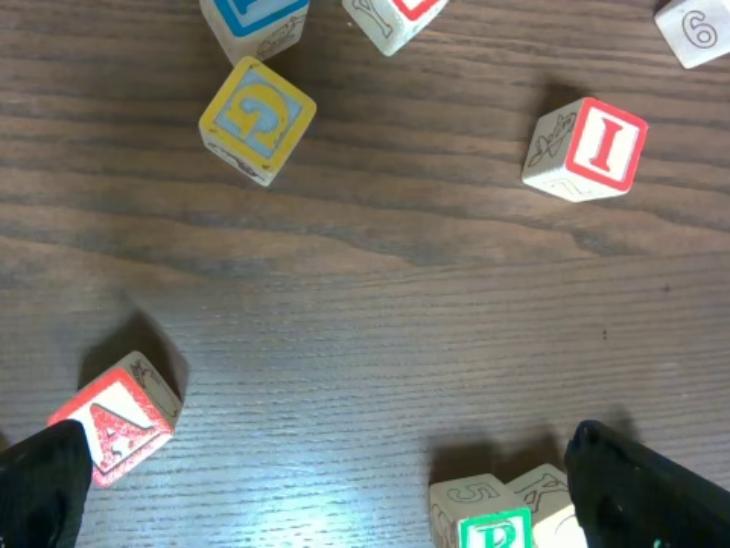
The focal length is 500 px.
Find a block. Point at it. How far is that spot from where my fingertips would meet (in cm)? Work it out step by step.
Where the fingertips would meet: pixel (320, 449), depth ≈ 9.5 cm
Block: pixel (589, 136), depth ≈ 18.8 cm
Forward = object depth - fingertip depth = 18.8 - 9.5 = 9.3 cm
Right of the fingertips ≈ 10.2 cm
Down from the fingertips ≈ -8.7 cm
Distance = sqrt(forward^2 + right^2 + down^2) = sqrt(9.3^2 + 10.2^2 + (-8.7)^2) = 16.3 cm
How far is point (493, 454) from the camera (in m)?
0.218
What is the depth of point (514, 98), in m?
0.215
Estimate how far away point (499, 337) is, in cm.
21.7
